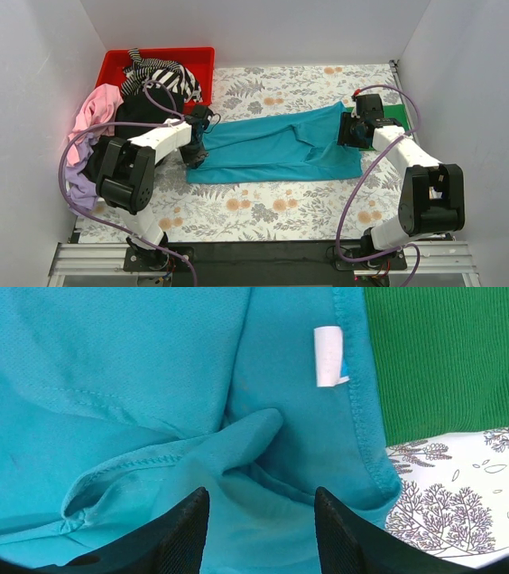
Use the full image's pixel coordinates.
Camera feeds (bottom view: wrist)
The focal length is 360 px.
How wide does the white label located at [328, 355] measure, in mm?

13 mm

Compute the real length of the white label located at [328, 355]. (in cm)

2.9 cm

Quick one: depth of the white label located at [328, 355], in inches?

6.6 in

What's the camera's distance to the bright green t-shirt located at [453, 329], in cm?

15.7 cm

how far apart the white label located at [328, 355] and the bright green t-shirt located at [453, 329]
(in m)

0.056 m

